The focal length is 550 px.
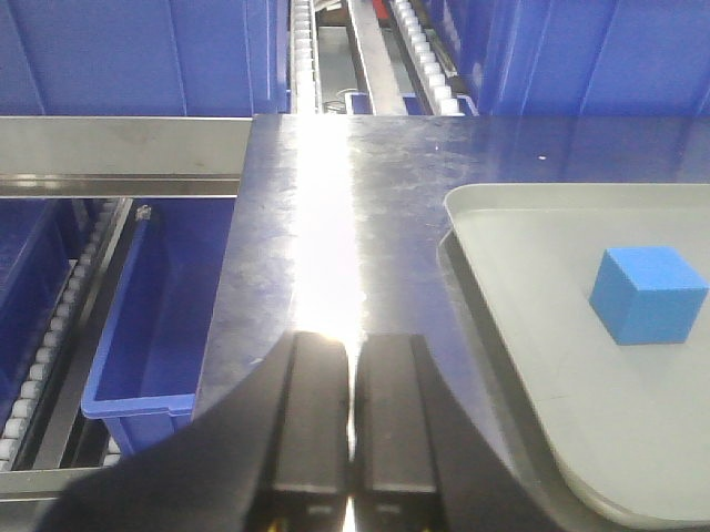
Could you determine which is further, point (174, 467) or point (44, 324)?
point (44, 324)

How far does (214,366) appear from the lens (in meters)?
0.264

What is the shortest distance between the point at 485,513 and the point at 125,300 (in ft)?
2.899

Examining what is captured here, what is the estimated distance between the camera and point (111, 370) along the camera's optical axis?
0.796 meters

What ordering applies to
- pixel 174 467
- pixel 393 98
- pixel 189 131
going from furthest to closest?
pixel 393 98, pixel 189 131, pixel 174 467

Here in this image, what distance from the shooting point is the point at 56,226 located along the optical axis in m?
1.079

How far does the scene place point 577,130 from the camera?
53.3cm

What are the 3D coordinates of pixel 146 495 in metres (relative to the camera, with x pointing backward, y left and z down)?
(-0.062, 0.022, 0.028)

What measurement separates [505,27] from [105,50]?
1.233 ft

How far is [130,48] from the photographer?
1.666 feet

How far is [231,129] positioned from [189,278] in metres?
0.654

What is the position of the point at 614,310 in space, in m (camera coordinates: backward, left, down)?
(-0.273, -0.133, 0.033)

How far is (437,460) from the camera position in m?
0.078

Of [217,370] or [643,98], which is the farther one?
[643,98]

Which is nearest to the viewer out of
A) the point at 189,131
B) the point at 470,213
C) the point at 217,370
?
the point at 217,370

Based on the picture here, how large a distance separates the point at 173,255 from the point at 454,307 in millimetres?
937

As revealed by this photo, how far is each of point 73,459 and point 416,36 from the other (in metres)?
0.833

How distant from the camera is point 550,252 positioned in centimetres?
34.3

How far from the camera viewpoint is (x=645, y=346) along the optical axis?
0.897 ft

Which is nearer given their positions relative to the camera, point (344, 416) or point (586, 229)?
point (344, 416)

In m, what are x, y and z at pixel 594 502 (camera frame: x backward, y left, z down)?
(-0.192, -0.087, 0.090)

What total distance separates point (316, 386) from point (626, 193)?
365 millimetres

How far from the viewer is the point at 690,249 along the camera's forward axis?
1.151 ft
